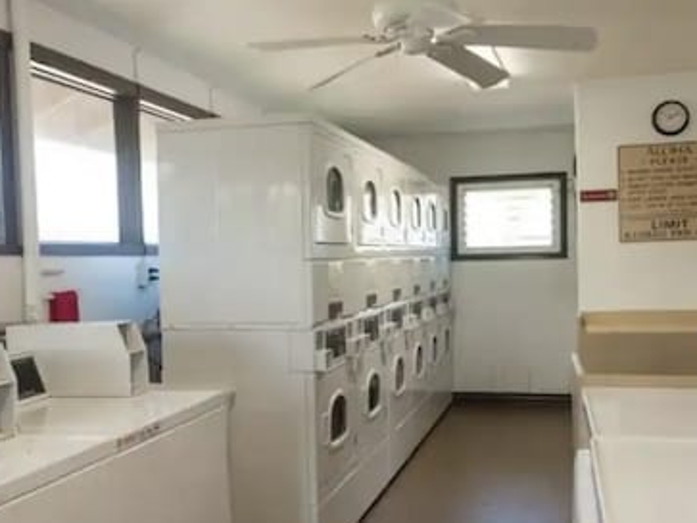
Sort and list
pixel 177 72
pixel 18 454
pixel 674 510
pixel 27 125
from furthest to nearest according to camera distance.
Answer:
pixel 177 72, pixel 27 125, pixel 18 454, pixel 674 510

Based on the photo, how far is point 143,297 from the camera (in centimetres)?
408

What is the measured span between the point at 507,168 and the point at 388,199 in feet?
8.06

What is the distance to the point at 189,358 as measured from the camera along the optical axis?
3436mm

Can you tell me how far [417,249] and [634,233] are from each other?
1475 mm

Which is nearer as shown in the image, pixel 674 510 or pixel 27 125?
pixel 674 510

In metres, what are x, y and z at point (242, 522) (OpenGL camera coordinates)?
(-0.48, -1.18, -3.45)

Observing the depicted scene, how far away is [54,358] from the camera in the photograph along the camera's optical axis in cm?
257

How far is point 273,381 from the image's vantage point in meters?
3.37

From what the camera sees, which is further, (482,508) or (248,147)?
(482,508)

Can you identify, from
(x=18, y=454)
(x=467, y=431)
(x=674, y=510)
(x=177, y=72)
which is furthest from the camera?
(x=467, y=431)

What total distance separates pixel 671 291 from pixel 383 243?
178 cm

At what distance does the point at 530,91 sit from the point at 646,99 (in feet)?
2.24

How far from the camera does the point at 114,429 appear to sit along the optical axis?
204cm

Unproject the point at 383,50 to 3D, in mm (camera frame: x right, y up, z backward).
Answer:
(123, 751, -2780)

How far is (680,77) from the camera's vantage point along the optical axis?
15.1ft

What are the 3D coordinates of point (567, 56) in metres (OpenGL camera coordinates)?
(1.10, 1.02, -3.90)

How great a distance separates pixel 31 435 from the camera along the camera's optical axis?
2.00m

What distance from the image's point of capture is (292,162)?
330 centimetres

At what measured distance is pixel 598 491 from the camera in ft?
5.28

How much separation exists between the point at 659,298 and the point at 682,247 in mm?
339

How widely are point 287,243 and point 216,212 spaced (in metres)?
0.35

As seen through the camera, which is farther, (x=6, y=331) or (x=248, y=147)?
(x=248, y=147)
